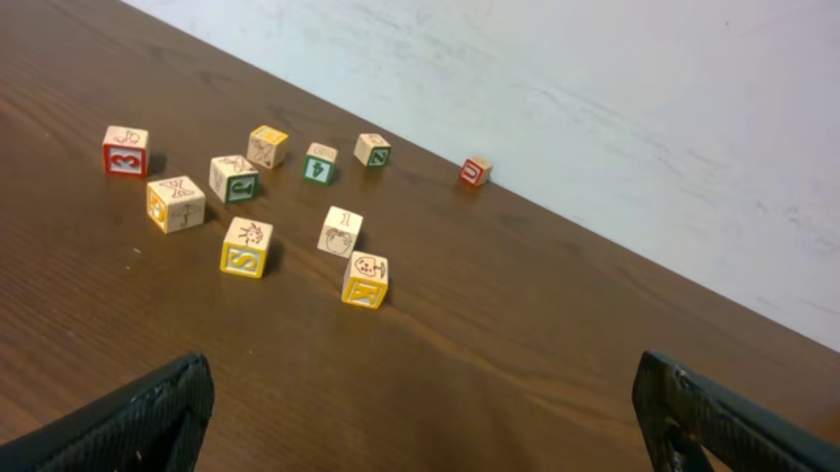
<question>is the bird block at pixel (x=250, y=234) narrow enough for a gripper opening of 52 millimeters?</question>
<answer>yes</answer>
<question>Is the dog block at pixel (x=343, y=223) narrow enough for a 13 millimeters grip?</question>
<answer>no</answer>
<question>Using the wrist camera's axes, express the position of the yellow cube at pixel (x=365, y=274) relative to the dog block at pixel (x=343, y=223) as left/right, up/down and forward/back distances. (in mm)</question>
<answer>right 24; down 40; back 40</answer>
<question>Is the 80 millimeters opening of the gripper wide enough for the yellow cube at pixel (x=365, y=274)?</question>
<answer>yes</answer>
